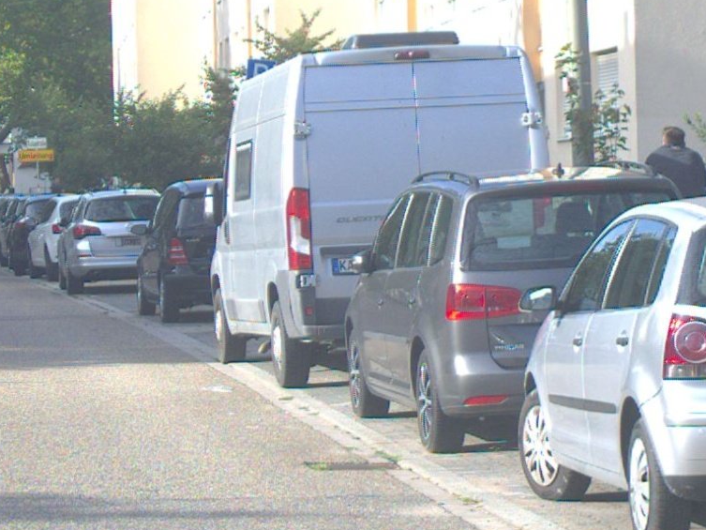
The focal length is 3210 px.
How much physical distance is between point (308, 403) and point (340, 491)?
646 centimetres

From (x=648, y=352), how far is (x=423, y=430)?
23.4 ft

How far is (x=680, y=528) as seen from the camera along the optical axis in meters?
13.0

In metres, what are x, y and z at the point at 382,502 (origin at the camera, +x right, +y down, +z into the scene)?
(0.14, 1.17, 15.98)

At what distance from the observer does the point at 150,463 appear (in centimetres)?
1811

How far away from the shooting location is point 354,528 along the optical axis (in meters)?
14.9

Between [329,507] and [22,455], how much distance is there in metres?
3.42

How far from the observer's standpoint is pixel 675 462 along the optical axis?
1300 cm

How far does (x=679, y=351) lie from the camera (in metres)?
13.0

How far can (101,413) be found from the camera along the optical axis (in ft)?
72.6

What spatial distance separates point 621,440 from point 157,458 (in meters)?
4.93

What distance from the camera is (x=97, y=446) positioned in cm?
1935

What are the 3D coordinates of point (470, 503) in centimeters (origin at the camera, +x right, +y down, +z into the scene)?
(58, 118, 1612)

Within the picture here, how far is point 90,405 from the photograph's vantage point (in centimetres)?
2283

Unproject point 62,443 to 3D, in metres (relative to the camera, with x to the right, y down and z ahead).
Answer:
(-1.76, 1.07, 19.42)

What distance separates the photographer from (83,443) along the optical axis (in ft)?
63.8
